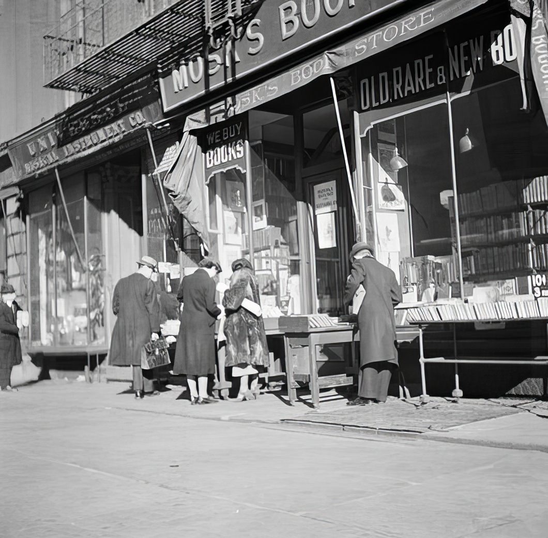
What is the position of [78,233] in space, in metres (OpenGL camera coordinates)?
(-4.35, 0.79, -17.73)

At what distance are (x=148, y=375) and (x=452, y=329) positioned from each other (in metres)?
5.24

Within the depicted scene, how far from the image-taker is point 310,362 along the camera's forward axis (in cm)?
956

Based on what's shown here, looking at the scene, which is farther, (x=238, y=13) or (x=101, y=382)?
(x=101, y=382)

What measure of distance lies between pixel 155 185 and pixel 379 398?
7252 mm

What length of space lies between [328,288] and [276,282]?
0.86 meters

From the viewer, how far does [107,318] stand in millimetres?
17062

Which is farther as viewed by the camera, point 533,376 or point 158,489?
point 533,376

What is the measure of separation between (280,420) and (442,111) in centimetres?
428

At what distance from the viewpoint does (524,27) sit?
8.39 m

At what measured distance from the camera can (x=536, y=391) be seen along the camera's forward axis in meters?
8.79

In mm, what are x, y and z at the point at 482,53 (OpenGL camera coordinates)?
(2419, 2503, -9234)

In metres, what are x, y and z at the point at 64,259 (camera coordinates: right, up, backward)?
(-4.85, 0.21, -18.42)

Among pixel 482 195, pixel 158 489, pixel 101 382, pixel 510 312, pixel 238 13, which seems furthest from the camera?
pixel 101 382

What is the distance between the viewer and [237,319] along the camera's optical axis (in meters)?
10.9

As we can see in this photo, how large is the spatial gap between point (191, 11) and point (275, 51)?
1.88 metres

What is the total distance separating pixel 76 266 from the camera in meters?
18.0

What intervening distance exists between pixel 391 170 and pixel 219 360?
3.57m

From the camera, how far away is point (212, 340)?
36.2 feet

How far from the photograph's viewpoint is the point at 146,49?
14039mm

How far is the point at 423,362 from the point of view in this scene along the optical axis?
348 inches

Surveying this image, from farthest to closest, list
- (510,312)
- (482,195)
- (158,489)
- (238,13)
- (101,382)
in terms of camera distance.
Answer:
(101,382), (238,13), (482,195), (510,312), (158,489)
